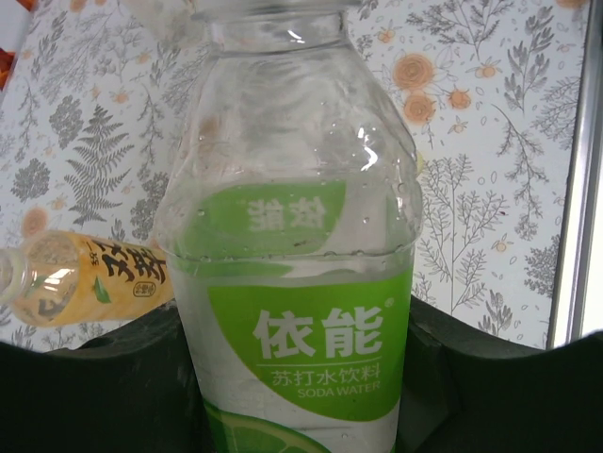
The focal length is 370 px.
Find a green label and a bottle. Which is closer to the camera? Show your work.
Green label: at (323, 344), depth ≈ 7.3 cm
Bottle: at (63, 278), depth ≈ 22.0 cm
Comparison: 7.3 < 22.0
Answer: green label
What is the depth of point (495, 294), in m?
0.317
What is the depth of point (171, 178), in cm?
42.2
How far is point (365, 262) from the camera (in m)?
0.068
